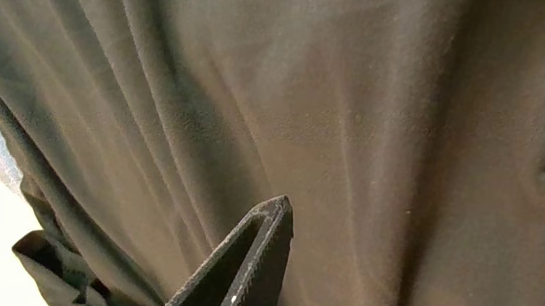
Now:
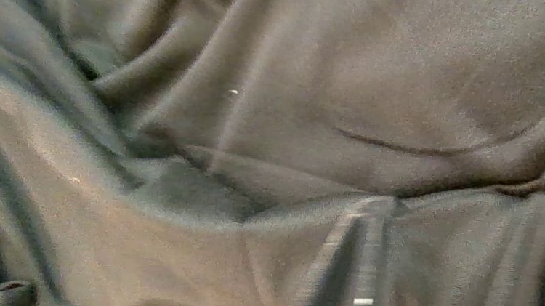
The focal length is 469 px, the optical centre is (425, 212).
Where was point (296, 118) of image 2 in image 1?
out of view
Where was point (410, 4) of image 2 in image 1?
out of view
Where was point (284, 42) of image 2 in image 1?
out of view
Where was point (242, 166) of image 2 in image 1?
out of view
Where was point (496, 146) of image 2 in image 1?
out of view
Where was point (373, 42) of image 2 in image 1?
out of view
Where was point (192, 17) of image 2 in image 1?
out of view
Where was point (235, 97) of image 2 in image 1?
out of view
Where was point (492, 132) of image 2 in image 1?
out of view
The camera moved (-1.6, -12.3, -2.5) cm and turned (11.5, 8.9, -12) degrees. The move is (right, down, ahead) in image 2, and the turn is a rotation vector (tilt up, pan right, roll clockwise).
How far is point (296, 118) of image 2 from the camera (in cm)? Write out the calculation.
In image 1: out of view, so can't triangulate
Depth ≈ 17.7 cm
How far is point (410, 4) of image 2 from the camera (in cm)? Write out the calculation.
In image 1: out of view, so can't triangulate
Depth ≈ 14.9 cm
